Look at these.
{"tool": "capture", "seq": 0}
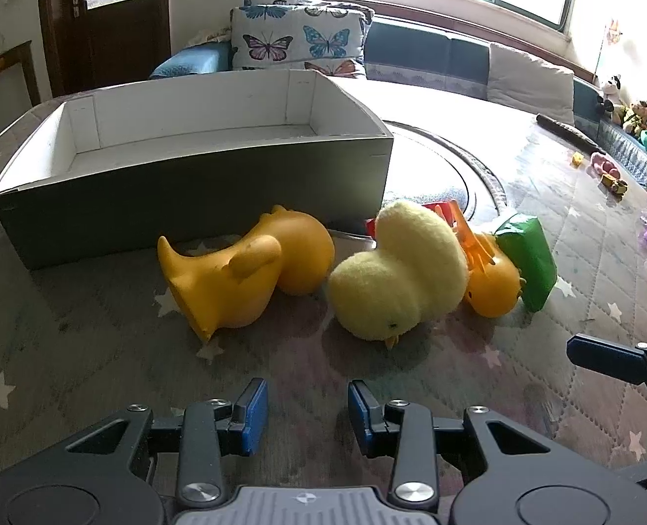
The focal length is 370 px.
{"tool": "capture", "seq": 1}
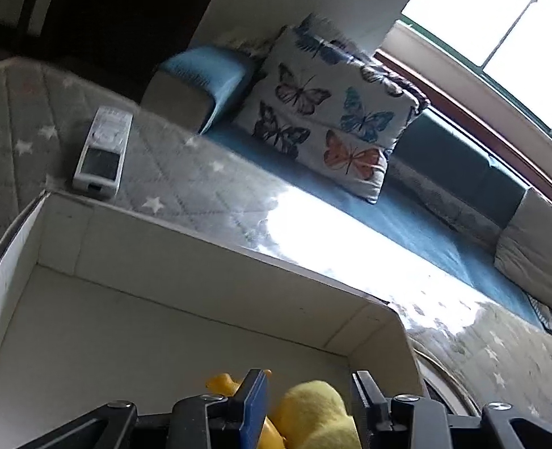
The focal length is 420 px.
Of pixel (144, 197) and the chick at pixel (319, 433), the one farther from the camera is pixel (144, 197).
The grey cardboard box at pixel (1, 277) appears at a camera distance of 19 cm.
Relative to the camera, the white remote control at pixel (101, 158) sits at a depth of 39 cm.
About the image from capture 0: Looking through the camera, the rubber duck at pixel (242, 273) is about 16 cm away.
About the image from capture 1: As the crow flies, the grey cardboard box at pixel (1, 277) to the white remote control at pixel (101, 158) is 22 cm.
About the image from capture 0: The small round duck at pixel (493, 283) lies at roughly 20 cm from the camera.
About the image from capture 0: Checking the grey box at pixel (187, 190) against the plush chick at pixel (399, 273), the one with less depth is the plush chick.
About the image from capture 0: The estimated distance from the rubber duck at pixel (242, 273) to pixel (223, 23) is 205 cm.
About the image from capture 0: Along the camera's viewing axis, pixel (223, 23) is 164 cm out.
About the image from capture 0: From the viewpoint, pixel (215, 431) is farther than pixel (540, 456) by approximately 2 cm.
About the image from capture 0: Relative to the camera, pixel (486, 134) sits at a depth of 48 cm.
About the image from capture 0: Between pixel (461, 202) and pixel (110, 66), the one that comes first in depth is pixel (461, 202).
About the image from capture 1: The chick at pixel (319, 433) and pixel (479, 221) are 195 cm apart.
